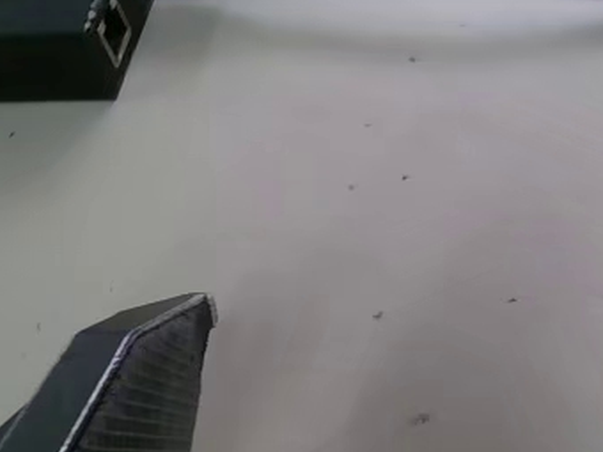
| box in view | yes |
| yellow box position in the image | no yellow box in this image |
